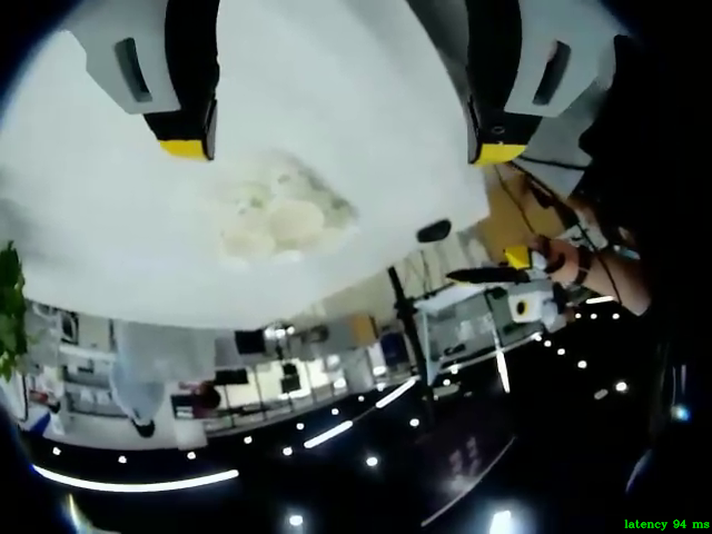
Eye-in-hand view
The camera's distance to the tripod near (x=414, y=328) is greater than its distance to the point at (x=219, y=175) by 53.5 cm.
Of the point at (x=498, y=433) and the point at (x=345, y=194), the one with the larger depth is the point at (x=498, y=433).
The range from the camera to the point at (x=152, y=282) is 45.9 cm.
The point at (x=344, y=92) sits 21.0 cm from the camera.
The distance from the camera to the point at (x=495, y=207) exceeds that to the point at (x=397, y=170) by 128.1 cm.
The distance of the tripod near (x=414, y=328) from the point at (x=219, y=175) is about 76.6 cm.
